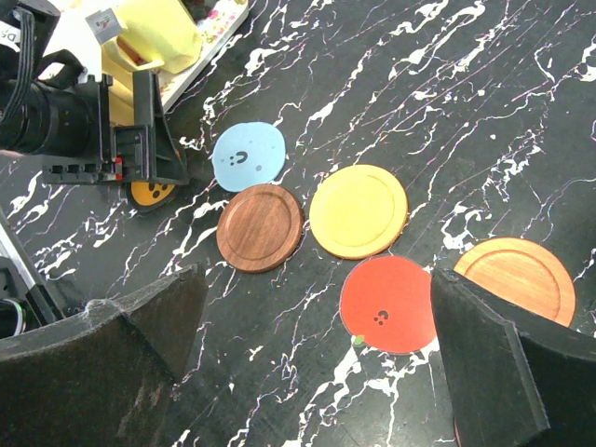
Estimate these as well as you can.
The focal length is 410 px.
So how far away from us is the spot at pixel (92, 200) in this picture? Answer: roughly 50.2 cm
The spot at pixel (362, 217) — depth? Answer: roughly 35.5 cm
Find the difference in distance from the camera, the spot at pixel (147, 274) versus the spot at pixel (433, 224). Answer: roughly 9.8 cm
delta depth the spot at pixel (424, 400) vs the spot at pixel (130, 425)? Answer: roughly 19.3 cm
